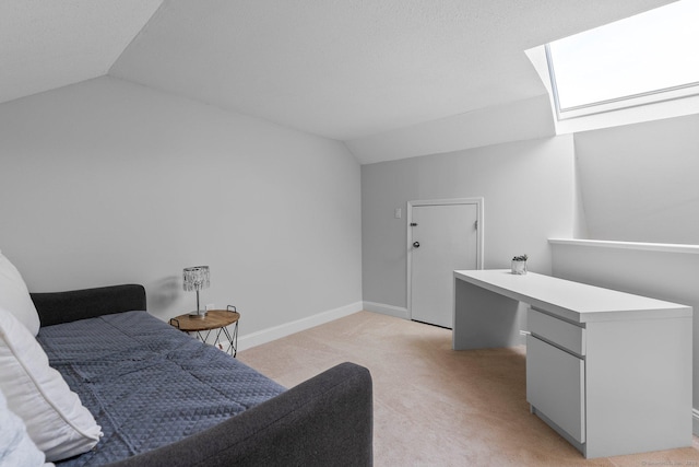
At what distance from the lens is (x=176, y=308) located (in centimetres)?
260

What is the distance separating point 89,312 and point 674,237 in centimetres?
399

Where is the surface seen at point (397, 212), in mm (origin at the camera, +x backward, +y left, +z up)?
(-3975, -576, 252)

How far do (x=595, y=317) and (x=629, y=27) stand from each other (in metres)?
1.98

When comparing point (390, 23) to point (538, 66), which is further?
point (538, 66)

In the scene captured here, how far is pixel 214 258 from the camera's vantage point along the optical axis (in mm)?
2812

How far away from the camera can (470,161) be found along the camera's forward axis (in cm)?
339

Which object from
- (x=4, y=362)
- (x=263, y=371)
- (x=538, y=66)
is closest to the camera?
(x=4, y=362)

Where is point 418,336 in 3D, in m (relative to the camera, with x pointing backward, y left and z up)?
(-3.33, -0.70, -1.04)

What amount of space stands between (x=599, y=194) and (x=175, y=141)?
11.4ft

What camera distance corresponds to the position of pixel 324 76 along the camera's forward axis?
88.7 inches

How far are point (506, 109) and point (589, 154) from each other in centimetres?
77

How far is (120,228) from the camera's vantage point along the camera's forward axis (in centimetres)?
231

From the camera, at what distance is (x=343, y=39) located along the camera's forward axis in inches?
71.4

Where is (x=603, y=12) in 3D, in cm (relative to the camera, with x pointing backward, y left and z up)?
(-159, -123, 107)

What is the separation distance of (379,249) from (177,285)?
2.35m

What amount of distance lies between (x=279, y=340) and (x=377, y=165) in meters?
2.36

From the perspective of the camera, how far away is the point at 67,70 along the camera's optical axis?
1.84m

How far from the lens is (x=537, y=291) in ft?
6.78

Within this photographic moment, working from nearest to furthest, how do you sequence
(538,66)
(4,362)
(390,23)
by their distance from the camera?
(4,362) < (390,23) < (538,66)

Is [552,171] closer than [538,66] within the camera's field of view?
No

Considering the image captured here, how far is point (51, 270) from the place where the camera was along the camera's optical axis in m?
2.04
